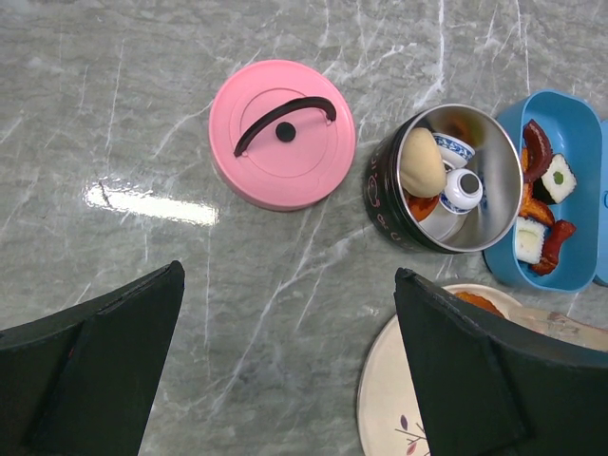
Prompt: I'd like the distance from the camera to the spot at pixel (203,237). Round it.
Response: about 12 inches

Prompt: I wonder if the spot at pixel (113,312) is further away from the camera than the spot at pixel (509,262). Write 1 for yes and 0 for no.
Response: 0

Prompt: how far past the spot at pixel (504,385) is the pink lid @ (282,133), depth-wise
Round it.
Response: about 9 inches

